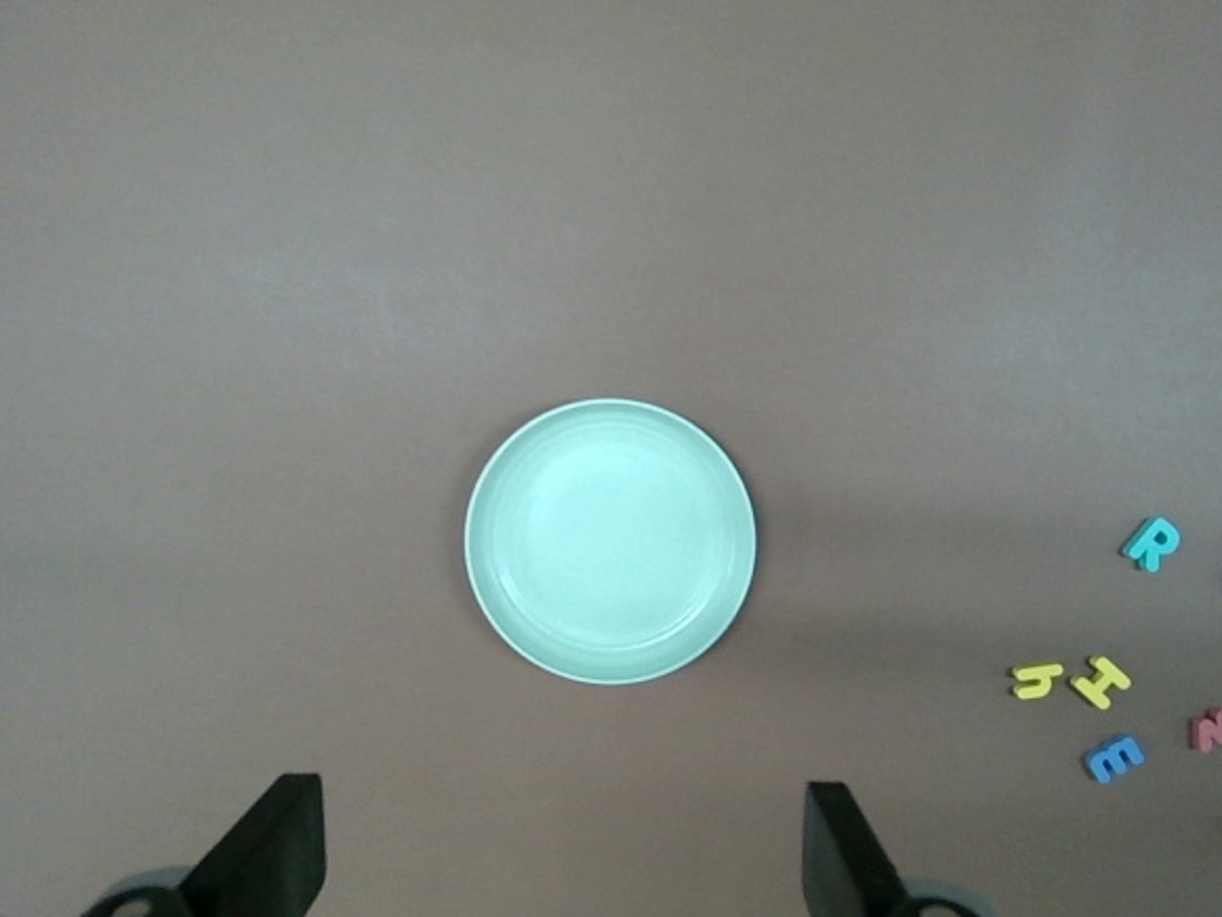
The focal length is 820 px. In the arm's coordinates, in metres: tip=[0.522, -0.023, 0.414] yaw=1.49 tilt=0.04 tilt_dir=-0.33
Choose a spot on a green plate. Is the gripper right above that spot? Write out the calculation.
Green plate: pixel (606, 539)
Where the gripper would land: (607, 527)
Error right in the picture ≈ 0.000 m
Error up in the picture ≈ -0.008 m
Picture right, in the arm's axes = (cos(yaw), sin(yaw)) = (cos(1.49), sin(1.49)) = (0.081, 0.997)
Picture up, in the arm's axes = (-sin(yaw), cos(yaw)) = (-0.997, 0.081)
Move = error right × picture right + error up × picture up = 0.000 × (0.081, 0.997) + (-0.008) × (-0.997, 0.081) = (0.008, -0.001) m
Target = tip + move = (0.522, -0.023) + (0.008, -0.001) = (0.530, -0.024) m
Length of the move = √(0.008² + (-0.001)²) = 0.008 m
Lined up (within 0.02 m)? 0.008 < 0.02, so yes
